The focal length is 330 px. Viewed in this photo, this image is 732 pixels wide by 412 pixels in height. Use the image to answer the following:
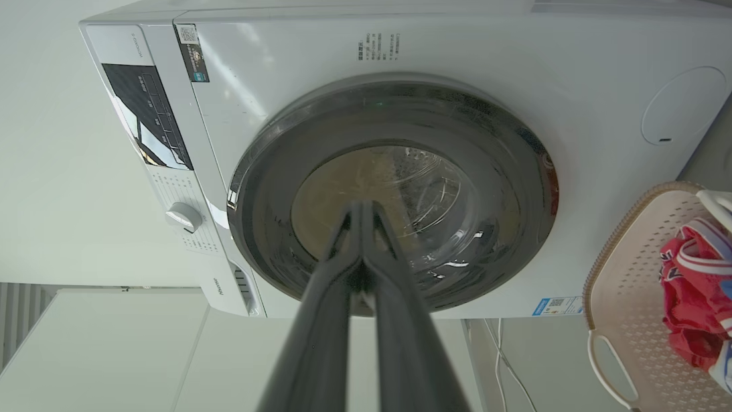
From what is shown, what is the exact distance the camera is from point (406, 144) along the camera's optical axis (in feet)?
1.399

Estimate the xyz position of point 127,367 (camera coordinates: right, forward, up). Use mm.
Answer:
(-963, 1310, -653)

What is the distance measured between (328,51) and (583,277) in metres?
0.639

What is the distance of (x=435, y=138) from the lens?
41.0 centimetres

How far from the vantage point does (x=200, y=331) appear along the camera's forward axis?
1434 millimetres

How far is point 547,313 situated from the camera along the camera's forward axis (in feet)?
2.457

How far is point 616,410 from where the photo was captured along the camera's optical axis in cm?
69.9

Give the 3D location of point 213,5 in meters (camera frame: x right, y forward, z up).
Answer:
(-0.192, 0.398, 0.253)

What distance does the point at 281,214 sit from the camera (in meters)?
0.501

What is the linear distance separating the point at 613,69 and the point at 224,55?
0.463m

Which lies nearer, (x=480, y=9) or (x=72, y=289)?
(x=480, y=9)

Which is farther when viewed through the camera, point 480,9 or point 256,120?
point 256,120

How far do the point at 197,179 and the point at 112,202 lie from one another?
105.4 cm

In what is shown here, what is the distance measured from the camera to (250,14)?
0.349 metres

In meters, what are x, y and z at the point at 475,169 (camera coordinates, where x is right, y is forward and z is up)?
(0.148, 0.452, 0.050)

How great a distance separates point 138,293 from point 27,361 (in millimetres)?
470

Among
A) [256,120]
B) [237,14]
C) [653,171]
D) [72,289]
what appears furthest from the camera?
[72,289]

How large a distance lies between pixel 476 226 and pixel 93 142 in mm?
1253

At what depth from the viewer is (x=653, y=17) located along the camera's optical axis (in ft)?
1.169

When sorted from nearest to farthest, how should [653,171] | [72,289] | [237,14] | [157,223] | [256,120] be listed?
[237,14] → [256,120] → [653,171] → [157,223] → [72,289]

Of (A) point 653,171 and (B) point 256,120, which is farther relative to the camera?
(A) point 653,171

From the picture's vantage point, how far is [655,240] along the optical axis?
1.583 feet

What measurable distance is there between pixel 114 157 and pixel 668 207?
146.2 centimetres
